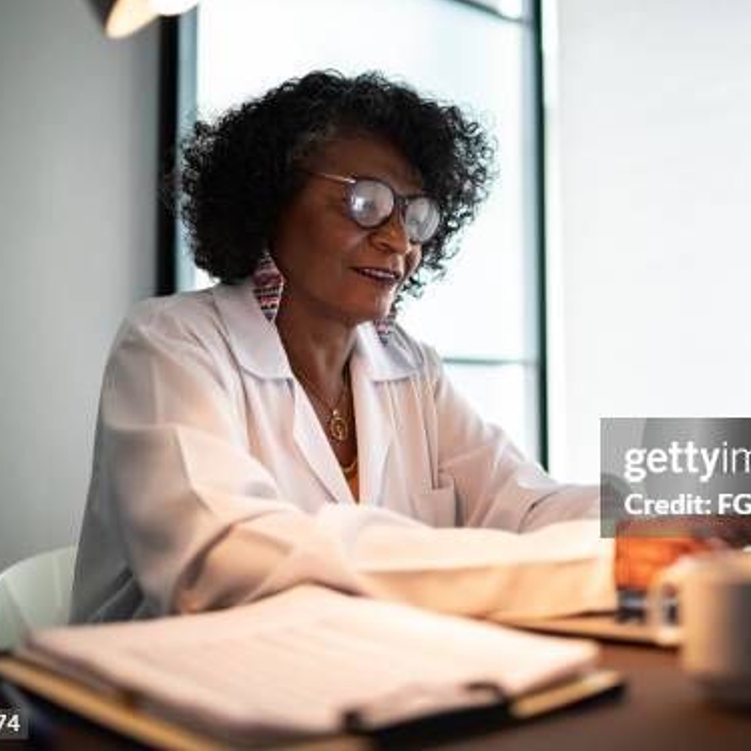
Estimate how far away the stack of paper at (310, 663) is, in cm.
70.6
